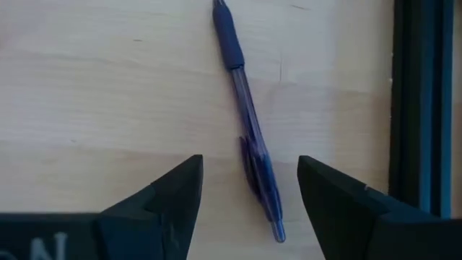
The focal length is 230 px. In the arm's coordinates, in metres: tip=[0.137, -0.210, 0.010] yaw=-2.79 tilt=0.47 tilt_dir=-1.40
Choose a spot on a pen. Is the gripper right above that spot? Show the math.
Pen: pixel (254, 152)
Spot straight below the gripper: (244, 166)
Offset right in the picture ~ 0.005 m
Offset up in the picture ~ 0.008 m
Picture right, in the arm's axes = (cos(yaw), sin(yaw)) = (cos(-2.79), sin(-2.79)) = (-0.939, -0.344)
Picture up, in the arm's axes = (-sin(yaw), cos(yaw)) = (0.344, -0.939)
Move = offset right * picture right + offset up * picture up = 0.005 * (-0.939, -0.344) + 0.008 * (0.344, -0.939) = (-0.002, -0.009) m
Goal = tip + move = (0.137, -0.210) + (-0.002, -0.009) = (0.135, -0.219) m
Length of the move = sqrt((-0.002)**2 + (-0.009)**2) = 0.009 m
Lined up (within 0.02 m)? 0.009 < 0.02, so yes
